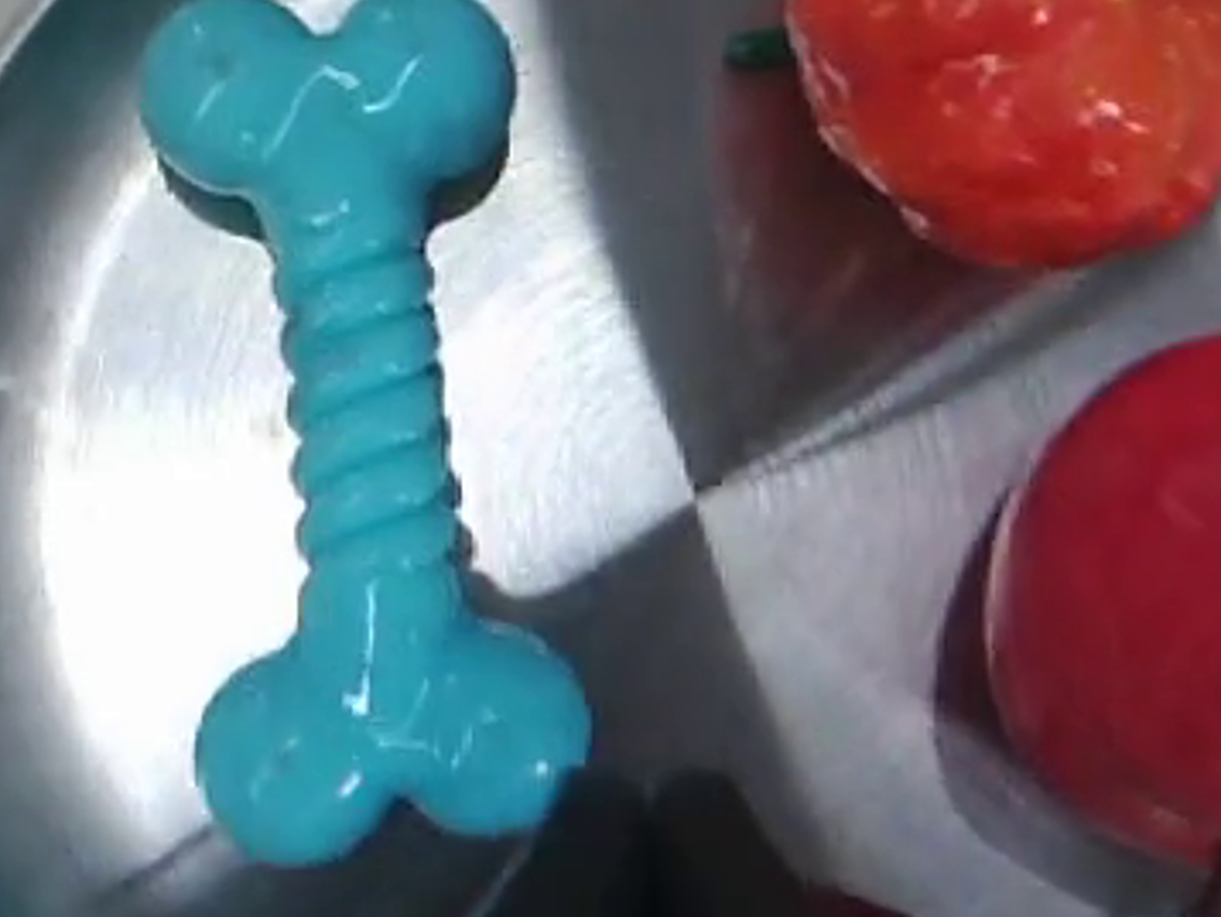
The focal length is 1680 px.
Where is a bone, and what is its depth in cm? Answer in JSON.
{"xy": [401, 696], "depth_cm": 24.5}
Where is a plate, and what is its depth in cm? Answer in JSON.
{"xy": [743, 422], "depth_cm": 28.2}
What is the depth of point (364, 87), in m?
0.26
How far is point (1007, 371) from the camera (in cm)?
28.6
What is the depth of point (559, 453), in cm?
27.8
